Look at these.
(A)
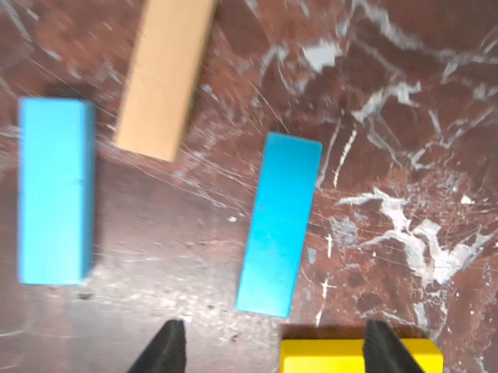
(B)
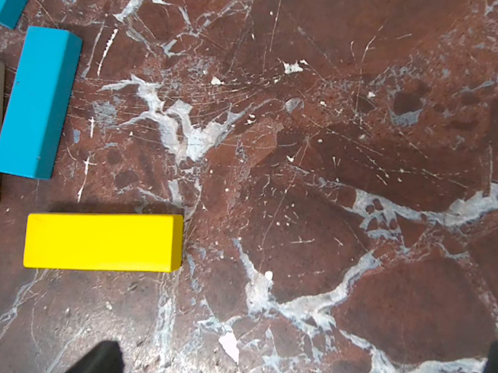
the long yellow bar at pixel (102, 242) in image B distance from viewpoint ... 220 millimeters
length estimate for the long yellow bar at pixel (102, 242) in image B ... 96 millimeters
